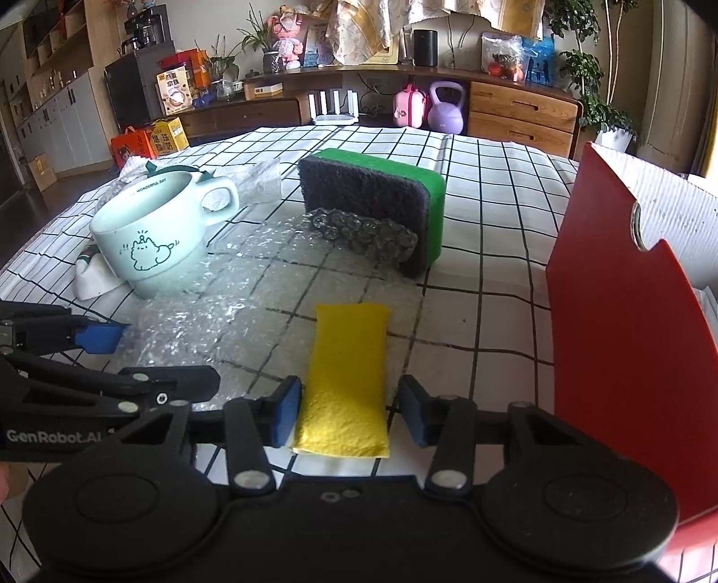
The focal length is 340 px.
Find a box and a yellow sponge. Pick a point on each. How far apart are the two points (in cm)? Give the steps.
Box: at (168, 138), depth ≈ 173.0 cm
Yellow sponge: at (342, 418), depth ≈ 14.6 cm
Gap in the image plane ≈ 164.1 cm
Depth gap = 173.0 − 14.6 = 158.4 cm
Total distance = √(gap in the image plane² + depth gap²) = √(164.1² + 158.4²) = 228.1 cm
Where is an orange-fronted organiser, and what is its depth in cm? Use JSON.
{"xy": [634, 347], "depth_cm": 8.9}
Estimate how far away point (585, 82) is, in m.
1.006
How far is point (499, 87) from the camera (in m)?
1.126
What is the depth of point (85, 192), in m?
1.931
